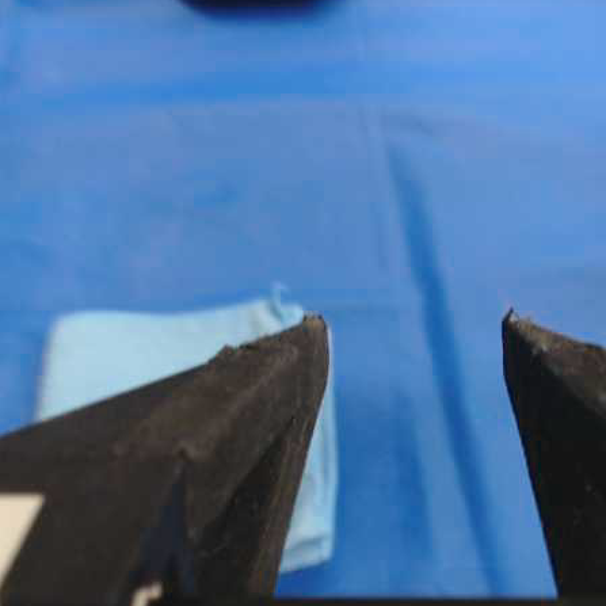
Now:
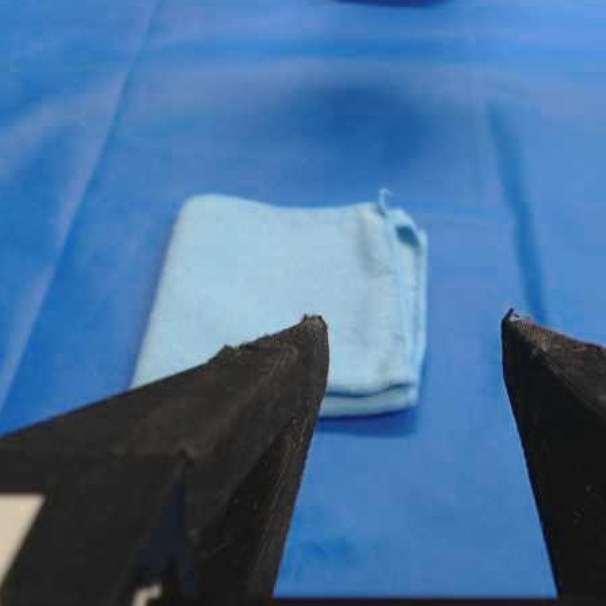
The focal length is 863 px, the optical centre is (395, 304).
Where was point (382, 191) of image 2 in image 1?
[276, 285]
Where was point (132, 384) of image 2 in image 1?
hidden
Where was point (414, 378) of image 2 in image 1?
[326, 529]
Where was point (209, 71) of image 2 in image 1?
[68, 129]
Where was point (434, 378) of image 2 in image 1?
[349, 520]
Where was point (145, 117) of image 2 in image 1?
out of view
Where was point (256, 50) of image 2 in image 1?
[121, 96]
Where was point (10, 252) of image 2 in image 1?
out of view
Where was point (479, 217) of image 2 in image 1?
[386, 300]
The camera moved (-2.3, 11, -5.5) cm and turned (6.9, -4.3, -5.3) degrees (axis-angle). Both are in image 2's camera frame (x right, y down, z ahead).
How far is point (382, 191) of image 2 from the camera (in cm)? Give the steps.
Match in image 1: (276, 285)
Lens distortion: small
Without the rotation = (276, 285) rotated by (-6.9, 4.3, 5.3) degrees = (339, 381)
Shift in y = 381 - 191 = 190 px
Pixels from centre = 381 - 304 = 77 px
Depth = (focal length × move down - pixels from centre × move ahead) / shift = (863 × 11 - 77 × (-5.5)) / 190 = (9493 - (-423.5)) / 190 = 9916.5 / 190 = 52.2 cm
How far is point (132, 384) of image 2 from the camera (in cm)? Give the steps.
Match in image 1: hidden, so can't triangulate
Depth ≈ 42.9 cm
